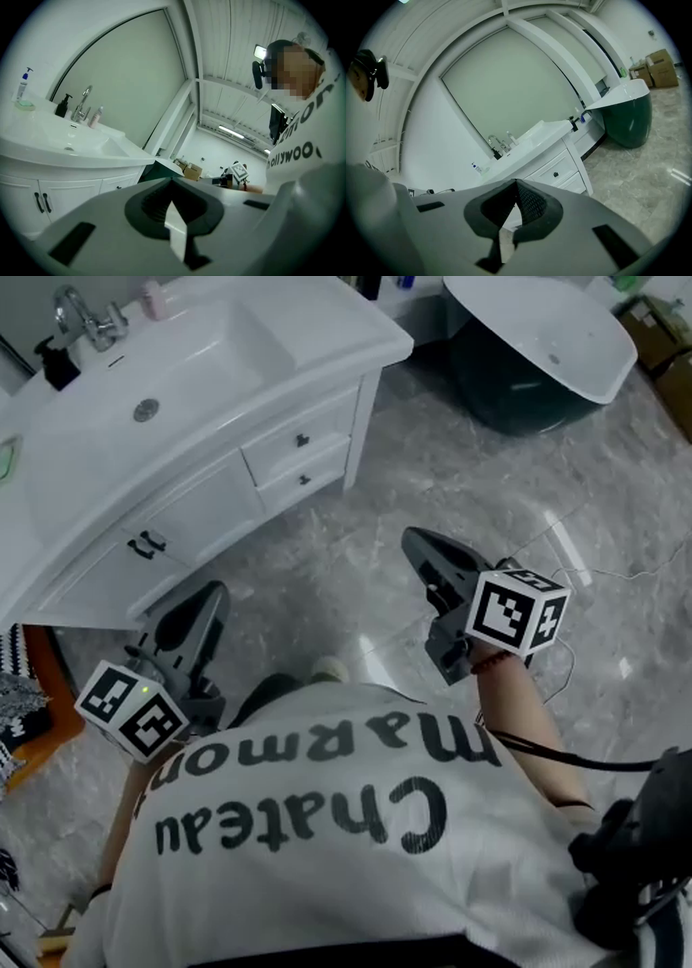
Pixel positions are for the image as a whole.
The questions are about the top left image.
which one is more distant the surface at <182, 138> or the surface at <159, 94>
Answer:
surface at <182, 138>
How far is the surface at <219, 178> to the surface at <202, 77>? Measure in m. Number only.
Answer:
2.10
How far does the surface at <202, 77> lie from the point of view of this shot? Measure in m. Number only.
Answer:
1.57
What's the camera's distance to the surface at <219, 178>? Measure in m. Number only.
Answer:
0.25
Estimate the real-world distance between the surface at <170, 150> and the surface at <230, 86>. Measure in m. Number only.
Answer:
2.17
